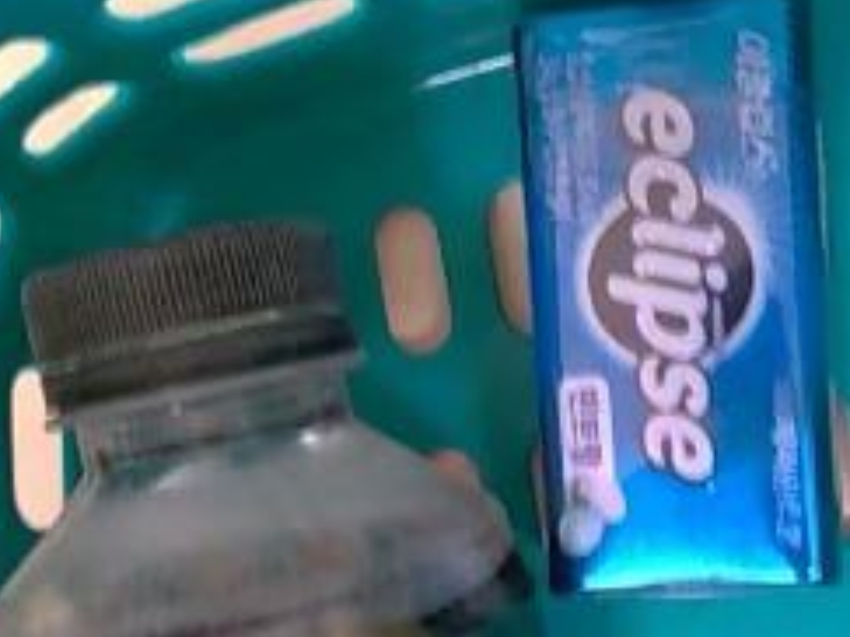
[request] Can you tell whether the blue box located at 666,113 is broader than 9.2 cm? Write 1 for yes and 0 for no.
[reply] 0
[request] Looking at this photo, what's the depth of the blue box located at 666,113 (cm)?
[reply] 17.7 cm
